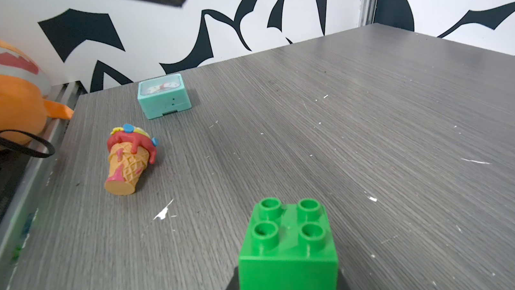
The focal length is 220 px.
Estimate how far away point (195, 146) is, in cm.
24.8
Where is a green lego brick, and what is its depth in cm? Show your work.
Location: (287, 255)
Edges: (238, 269), (337, 269)
Apparent size = 337 − 238 = 99 px
Physical size ≈ 3.2 cm
Depth = focal length × physical size / apparent size = 220 × 3.2 / 99 = 7.1 cm
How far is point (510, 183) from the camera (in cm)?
18.7
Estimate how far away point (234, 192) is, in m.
0.195
